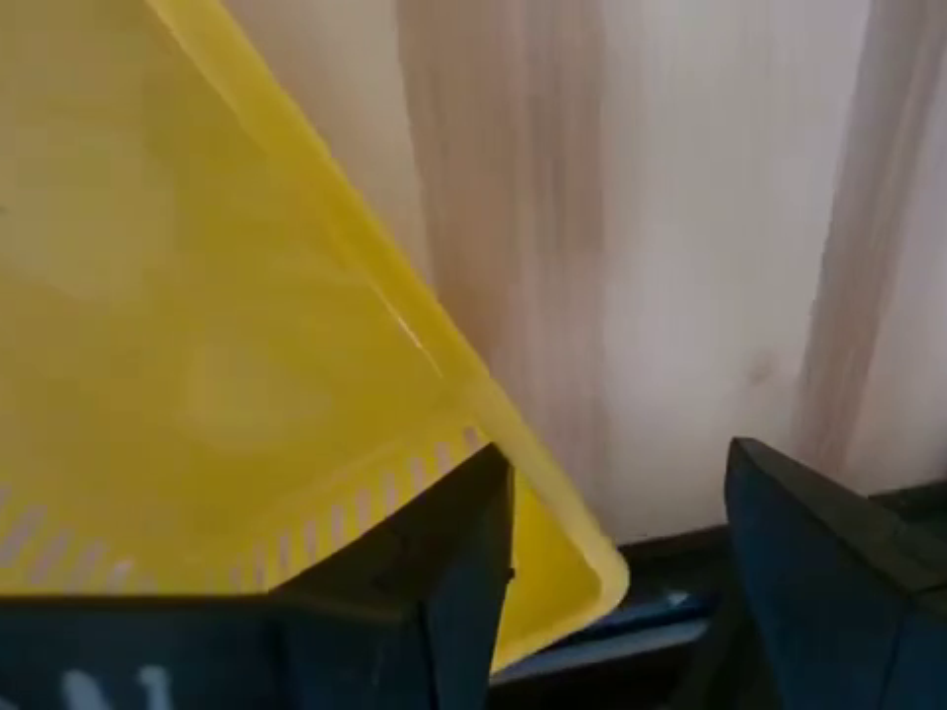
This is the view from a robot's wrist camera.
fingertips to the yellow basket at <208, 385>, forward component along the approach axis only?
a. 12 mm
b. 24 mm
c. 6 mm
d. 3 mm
b
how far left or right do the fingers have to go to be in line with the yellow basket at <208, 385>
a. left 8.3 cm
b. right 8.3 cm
a
